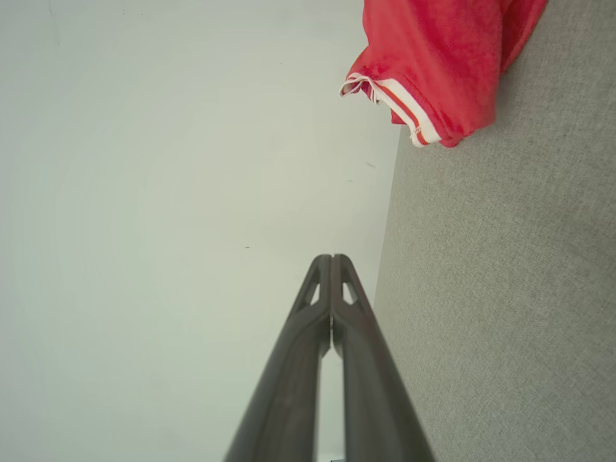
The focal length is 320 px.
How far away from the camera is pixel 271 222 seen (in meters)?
0.627

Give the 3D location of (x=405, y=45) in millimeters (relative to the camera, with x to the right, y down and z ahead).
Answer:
(59, -113, 185)

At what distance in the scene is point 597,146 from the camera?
0.113 metres

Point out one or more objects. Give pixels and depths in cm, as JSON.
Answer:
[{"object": "garment", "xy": [439, 58], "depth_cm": 15.7}]

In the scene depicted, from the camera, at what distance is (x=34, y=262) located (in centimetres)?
67.9

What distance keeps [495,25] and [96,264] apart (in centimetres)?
76.7

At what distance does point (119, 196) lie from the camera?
0.609 m

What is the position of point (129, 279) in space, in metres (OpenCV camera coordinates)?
(-0.372, 0.101, 0.693)

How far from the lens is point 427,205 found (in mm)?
269

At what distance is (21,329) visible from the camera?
2.513ft

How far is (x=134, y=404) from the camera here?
3.036 ft

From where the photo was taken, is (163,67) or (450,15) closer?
(450,15)

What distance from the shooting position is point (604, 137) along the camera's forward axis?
11.0cm

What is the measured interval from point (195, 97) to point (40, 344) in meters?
0.723

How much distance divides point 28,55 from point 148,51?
0.607ft

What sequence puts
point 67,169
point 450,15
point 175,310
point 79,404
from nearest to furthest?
point 450,15 < point 67,169 < point 175,310 < point 79,404

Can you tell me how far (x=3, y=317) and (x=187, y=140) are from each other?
61.8 cm

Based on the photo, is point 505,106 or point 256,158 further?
point 256,158
